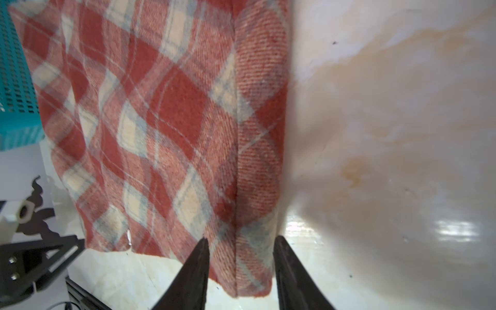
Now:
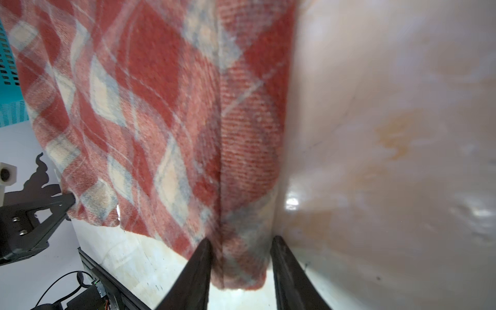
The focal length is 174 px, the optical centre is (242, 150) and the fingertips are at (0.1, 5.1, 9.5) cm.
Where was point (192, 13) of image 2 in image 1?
[218, 83]
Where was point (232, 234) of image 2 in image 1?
[244, 245]
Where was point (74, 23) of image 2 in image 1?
[104, 71]
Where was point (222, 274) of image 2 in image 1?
[235, 282]
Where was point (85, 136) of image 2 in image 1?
[103, 165]
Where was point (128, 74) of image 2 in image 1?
[158, 117]
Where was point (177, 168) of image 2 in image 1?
[198, 193]
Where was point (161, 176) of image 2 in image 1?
[180, 200]
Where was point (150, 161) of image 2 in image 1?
[169, 187]
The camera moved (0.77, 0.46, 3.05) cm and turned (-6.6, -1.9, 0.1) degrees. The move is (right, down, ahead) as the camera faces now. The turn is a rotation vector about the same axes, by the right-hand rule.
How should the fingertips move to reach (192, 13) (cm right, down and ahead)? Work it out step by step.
Same point in image 1: (218, 83)
Lens distortion: small
With the camera's turn undone = (218, 83) rotated by (6.6, 1.9, -0.1) degrees = (223, 59)
Shift in y = 59 − 13 = 46 px
Pixels from centre = 59 − 150 = -91 px
Depth = (focal length × move down − pixels from centre × move ahead) ÷ shift = (174 × 0.46 − (-91) × 3.05) ÷ 46 = (80.04 − (-277.55)) ÷ 46 = 357.59 ÷ 46 = 7.8 cm
Right of the camera ≈ -2.3 cm
Down from the camera ≈ -5.7 cm
From the fingertips = (right, down, depth) − fingertips = (-2.3, -5.7, 7.8) − (0.1, 5.1, 9.5) = (-2.4, -10.8, -1.7) cm
Between the fingers? no
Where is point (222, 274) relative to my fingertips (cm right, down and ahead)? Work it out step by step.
Same point in image 1: (235, 282)
Lens distortion: small, but non-square pixels can throw off triangulation
Depth by eye ≈ 9.1 cm
Right of the camera ≈ -1.1 cm
Down from the camera ≈ 6.1 cm
From the fingertips = (right, down, depth) − fingertips = (-1.1, 6.1, 9.1) − (0.1, 5.1, 9.5) = (-1.2, 1.0, -0.4) cm
Between the fingers? yes
